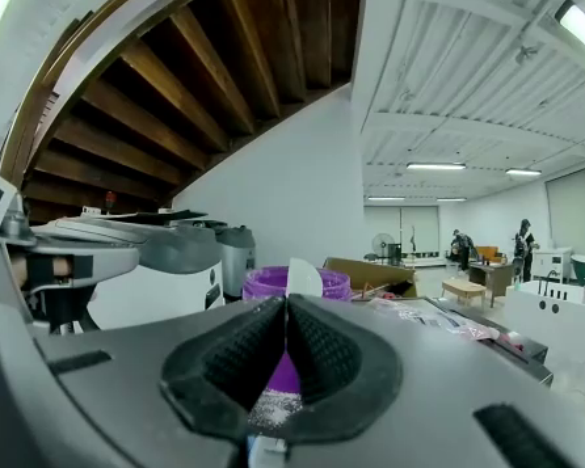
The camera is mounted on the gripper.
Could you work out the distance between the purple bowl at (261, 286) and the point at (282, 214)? 1.39 m.
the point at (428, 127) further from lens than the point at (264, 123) Yes.
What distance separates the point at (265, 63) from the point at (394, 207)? 4.57 m.
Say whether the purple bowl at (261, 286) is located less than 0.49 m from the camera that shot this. Yes.
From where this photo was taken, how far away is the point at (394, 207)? 4.62 m.
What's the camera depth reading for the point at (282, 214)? 1.62 m.
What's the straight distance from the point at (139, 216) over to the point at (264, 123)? 1.39 m.
